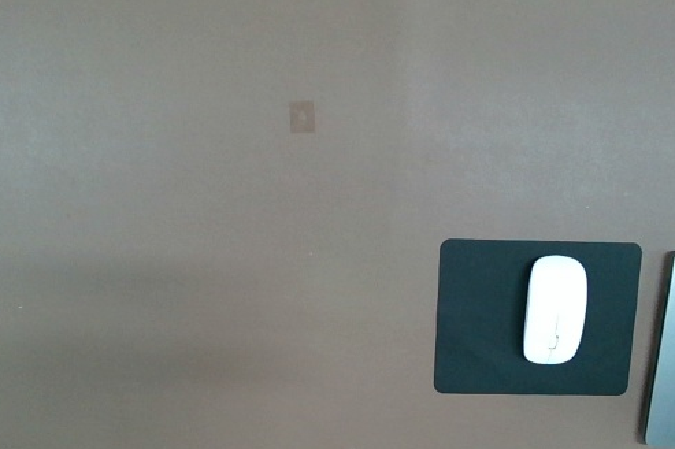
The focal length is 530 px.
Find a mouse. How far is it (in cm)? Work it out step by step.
Position in the image: (557, 278)
Endpoints: (550, 363), (562, 256)
Apparent size = sqrt((562 - 550)**2 + (363 - 256)**2) = 108 px
Real size ~ 11.2 cm
Depth = focal length * real size / apparent size = 530 * 11.2 / 108 = 55.0 cm
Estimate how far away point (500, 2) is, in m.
0.500
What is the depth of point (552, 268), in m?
0.537
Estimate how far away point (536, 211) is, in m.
0.534
